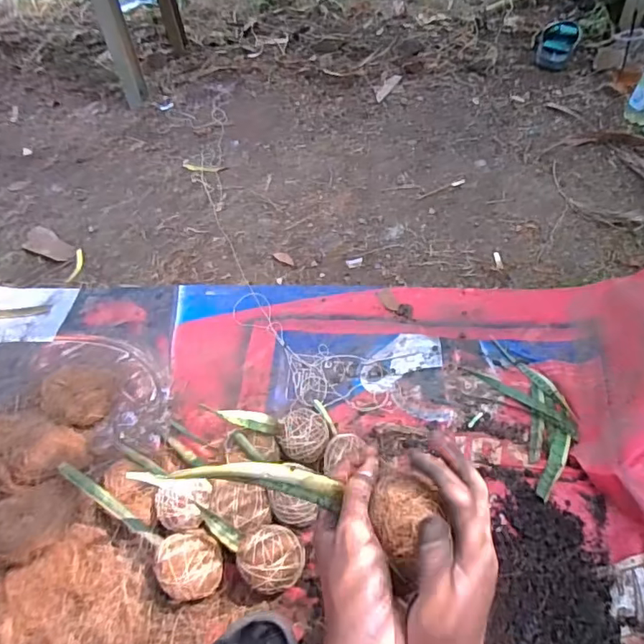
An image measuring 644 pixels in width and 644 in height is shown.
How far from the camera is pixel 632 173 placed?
3.500 feet

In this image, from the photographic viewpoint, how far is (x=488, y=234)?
992 mm

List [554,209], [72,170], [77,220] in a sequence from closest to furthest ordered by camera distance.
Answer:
1. [554,209]
2. [77,220]
3. [72,170]

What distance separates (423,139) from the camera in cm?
122.1

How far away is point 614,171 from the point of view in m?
1.08

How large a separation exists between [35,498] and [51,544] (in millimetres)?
59

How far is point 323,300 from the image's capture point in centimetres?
91.2

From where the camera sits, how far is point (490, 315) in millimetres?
872

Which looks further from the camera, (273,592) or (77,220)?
(77,220)

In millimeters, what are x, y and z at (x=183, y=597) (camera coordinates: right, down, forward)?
(-151, 304, 621)

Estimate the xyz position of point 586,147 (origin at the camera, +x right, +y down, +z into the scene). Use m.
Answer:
(0.649, -0.430, 1.141)

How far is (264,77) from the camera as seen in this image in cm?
146.0

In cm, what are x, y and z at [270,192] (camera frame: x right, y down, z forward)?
(-11.3, -30.0, 113.0)

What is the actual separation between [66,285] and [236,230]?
333mm

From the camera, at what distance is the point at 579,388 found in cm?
74.7

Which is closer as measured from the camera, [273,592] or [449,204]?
[273,592]

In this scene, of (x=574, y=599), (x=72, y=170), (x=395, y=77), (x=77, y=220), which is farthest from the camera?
(x=395, y=77)

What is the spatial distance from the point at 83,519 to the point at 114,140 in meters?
0.98

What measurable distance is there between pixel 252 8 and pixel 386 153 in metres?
1.01

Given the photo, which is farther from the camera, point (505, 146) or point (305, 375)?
point (505, 146)

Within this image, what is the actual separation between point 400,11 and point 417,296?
1.28 m

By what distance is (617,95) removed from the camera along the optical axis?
1.25m

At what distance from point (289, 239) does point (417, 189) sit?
12.45 inches
